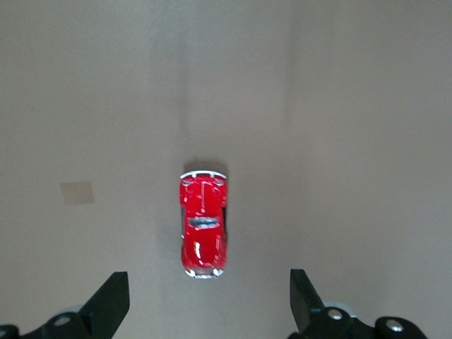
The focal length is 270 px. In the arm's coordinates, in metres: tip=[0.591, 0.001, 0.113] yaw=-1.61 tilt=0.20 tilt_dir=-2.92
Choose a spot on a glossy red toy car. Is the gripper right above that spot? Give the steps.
Glossy red toy car: pixel (203, 188)
Spot straight below the gripper: (211, 212)
Gap right in the picture ≈ -0.008 m
Gap up in the picture ≈ 0.021 m
Picture right, in the arm's axes = (cos(yaw), sin(yaw)) = (cos(-1.61), sin(-1.61)) = (-0.039, -0.999)
Picture up, in the arm's axes = (-sin(yaw), cos(yaw)) = (0.999, -0.039)
Move = gap right × picture right + gap up × picture up = -0.008 × (-0.039, -0.999) + 0.021 × (0.999, -0.039) = (0.021, 0.007) m
New position = tip + move = (0.591, 0.001) + (0.021, 0.007) = (0.612, 0.008) m
Distance to move = √(0.021² + 0.007²) = 0.022 m
Lined up (within 0.02 m)? 0.022 ≥ 0.02, so no
